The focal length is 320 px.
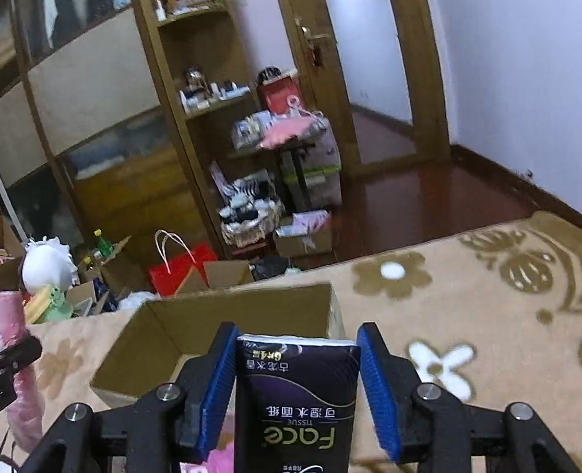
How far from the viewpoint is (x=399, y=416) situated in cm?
6.5

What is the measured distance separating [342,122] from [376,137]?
26.9 centimetres

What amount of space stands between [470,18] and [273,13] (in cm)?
110.7

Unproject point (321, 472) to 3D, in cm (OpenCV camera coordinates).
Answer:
(1.1, 9.0, 9.9)

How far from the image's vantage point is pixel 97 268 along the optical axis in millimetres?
1113

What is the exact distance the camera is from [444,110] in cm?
185.0

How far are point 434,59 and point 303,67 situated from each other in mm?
850

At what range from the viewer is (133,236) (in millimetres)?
1538

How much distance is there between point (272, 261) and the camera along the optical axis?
1220 millimetres

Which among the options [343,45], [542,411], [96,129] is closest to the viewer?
[542,411]

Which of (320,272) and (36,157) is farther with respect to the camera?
(36,157)

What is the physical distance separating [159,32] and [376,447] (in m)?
1.45

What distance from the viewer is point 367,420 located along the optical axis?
276mm

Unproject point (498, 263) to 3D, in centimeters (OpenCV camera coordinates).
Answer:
(30.2, 3.7, 39.9)

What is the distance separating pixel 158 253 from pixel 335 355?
5.359 ft

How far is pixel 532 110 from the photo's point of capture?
1.10 metres

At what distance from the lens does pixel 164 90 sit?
3.813 feet

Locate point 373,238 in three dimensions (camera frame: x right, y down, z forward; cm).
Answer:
(37.3, 0.7, 142.0)

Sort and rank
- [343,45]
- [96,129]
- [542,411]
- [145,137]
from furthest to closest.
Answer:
[343,45] → [145,137] → [96,129] → [542,411]

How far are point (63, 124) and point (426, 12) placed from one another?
2.13m

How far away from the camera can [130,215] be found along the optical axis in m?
1.50

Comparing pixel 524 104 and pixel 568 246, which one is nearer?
pixel 568 246
